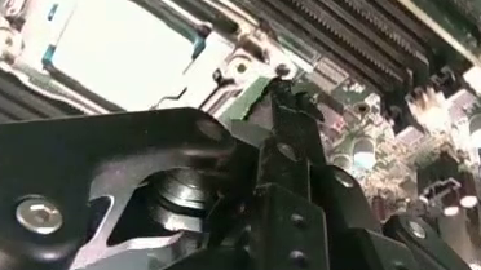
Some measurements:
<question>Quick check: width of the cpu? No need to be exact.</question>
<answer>40 millimetres</answer>
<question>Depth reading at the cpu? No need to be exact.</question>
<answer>168 millimetres</answer>
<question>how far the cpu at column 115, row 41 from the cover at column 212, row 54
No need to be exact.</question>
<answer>32 millimetres</answer>
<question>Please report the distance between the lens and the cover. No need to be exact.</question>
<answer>167 millimetres</answer>
